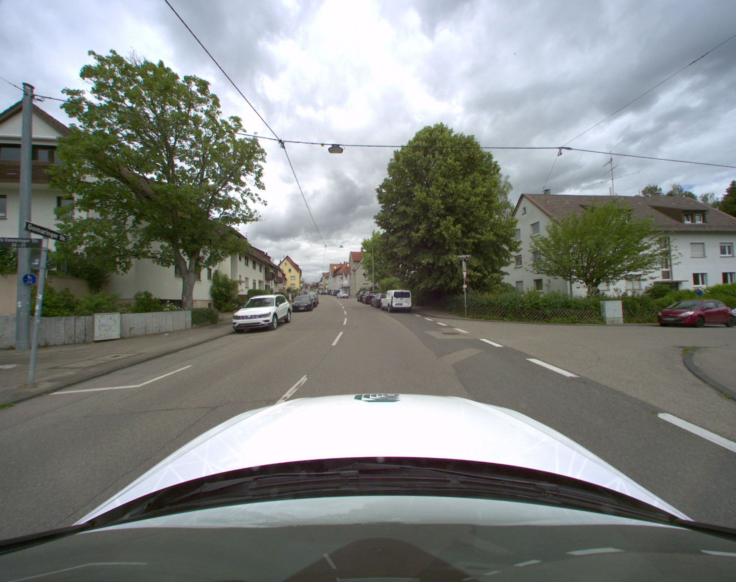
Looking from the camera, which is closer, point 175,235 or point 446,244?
point 175,235

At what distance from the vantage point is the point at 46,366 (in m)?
6.98

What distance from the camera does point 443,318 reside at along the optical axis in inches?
713

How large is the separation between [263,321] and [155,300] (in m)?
5.21

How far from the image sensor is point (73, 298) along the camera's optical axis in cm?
1081

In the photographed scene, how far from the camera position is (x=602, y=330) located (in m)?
12.1

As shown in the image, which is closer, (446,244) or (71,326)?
(71,326)

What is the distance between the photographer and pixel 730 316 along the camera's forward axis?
1479 cm

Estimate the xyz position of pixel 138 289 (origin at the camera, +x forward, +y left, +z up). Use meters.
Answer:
(15.66, 13.33, -0.01)

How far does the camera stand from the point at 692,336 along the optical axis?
10.6 meters

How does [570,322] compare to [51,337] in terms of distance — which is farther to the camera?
[570,322]

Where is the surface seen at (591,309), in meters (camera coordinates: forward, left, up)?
(16.54, -13.08, -1.16)

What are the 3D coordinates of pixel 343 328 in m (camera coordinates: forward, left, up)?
(12.19, 1.33, -1.73)

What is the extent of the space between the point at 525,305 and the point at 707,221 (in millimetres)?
25038

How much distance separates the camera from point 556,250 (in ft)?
69.5

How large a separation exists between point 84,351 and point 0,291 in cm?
566

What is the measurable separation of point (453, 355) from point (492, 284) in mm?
14779

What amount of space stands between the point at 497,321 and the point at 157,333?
1795 cm

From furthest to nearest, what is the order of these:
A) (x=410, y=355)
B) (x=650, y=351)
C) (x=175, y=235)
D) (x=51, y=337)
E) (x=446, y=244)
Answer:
(x=446, y=244)
(x=175, y=235)
(x=51, y=337)
(x=650, y=351)
(x=410, y=355)

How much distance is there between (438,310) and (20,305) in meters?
21.8

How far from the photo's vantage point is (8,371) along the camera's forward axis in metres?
6.57

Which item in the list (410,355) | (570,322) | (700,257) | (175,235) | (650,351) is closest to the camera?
(410,355)

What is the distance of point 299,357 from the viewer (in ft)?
22.1
